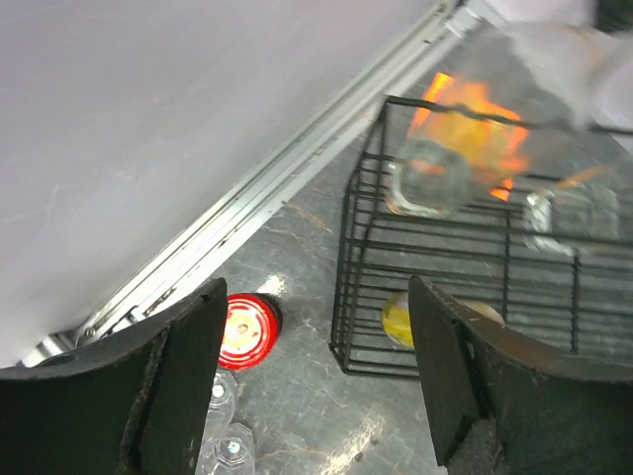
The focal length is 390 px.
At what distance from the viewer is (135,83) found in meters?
0.26

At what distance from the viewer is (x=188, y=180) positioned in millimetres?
429

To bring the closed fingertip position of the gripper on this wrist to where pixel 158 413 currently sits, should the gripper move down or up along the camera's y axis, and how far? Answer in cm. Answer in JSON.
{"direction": "down", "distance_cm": 2.0}

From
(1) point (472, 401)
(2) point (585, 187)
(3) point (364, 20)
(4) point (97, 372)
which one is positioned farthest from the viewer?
(3) point (364, 20)

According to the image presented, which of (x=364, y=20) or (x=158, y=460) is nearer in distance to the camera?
(x=158, y=460)

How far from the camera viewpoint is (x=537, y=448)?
0.06 meters

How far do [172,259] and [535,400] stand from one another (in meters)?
0.51

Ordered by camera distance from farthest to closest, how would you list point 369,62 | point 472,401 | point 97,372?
point 369,62
point 472,401
point 97,372

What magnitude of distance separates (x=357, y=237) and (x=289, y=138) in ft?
0.58

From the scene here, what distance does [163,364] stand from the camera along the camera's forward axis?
0.09m

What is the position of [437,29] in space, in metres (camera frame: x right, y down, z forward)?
(0.169, -0.307, 0.564)

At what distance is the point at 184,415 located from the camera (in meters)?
0.10

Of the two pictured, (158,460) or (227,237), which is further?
(227,237)

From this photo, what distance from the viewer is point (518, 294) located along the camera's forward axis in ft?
1.62

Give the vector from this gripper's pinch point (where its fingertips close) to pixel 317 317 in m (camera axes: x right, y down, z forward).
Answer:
(-0.003, 0.077, 0.329)

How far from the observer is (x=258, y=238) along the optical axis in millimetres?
489

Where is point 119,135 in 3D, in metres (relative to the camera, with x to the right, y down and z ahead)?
(-0.149, -0.076, 0.281)

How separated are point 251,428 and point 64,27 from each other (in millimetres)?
427

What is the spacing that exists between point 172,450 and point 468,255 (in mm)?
462

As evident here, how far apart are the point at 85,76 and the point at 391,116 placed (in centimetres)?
38.1

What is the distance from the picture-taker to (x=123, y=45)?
0.22m

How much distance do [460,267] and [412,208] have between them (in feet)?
0.73

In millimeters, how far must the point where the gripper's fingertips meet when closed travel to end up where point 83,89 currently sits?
191

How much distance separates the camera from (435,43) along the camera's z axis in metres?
0.56

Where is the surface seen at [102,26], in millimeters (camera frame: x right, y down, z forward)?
(-117, -113, 204)

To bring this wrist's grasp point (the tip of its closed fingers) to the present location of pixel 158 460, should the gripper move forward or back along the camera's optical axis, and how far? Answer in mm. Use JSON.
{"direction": "back", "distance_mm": 62}

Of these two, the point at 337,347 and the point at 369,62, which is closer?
the point at 337,347
